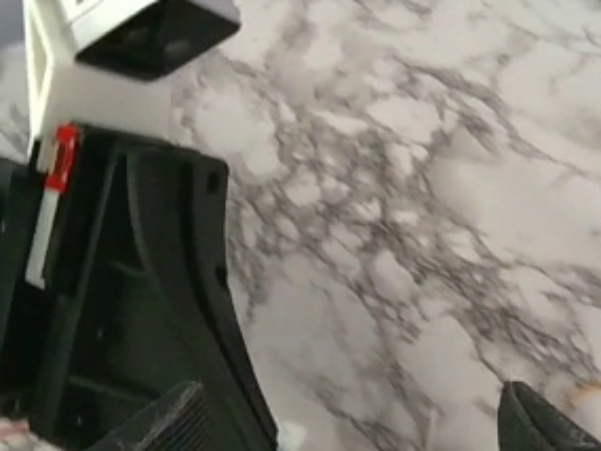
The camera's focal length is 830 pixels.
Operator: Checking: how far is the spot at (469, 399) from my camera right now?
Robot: around 40.2 centimeters
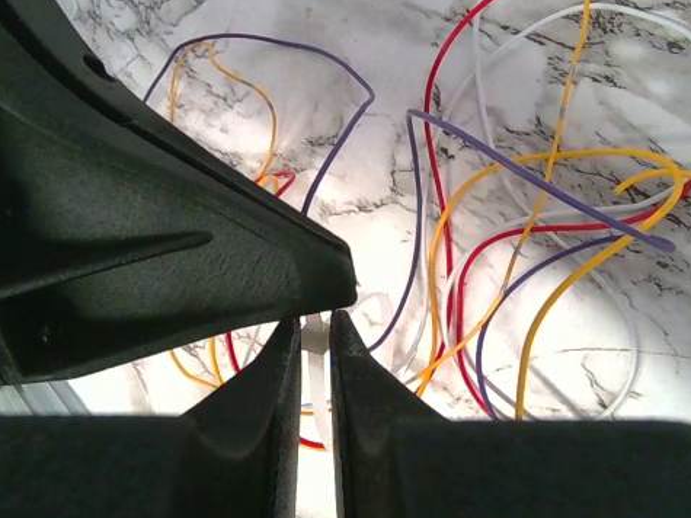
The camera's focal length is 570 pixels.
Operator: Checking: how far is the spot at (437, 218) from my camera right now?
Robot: around 21.5 centimeters
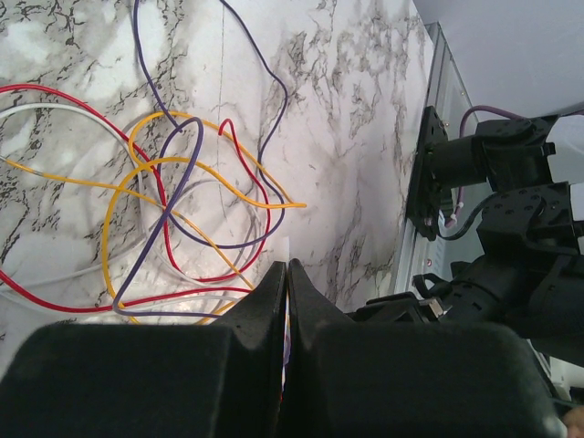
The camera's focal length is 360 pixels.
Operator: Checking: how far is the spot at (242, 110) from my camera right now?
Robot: around 24.2 centimeters
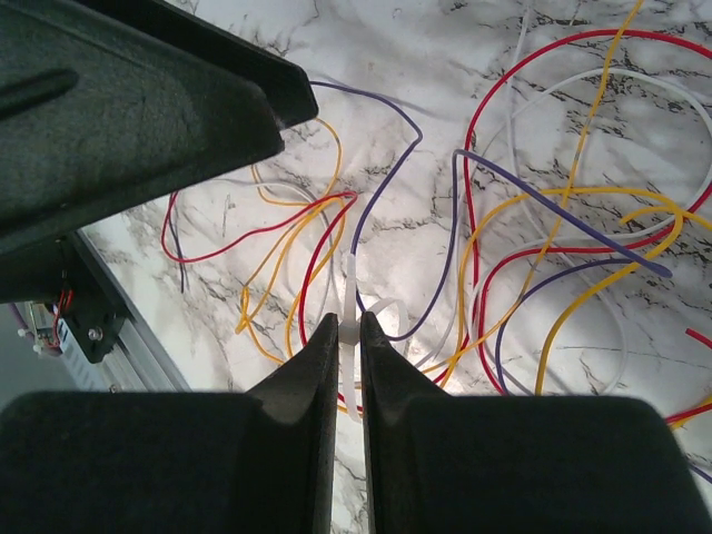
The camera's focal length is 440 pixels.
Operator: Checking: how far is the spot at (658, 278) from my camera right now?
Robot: around 16.7 centimeters
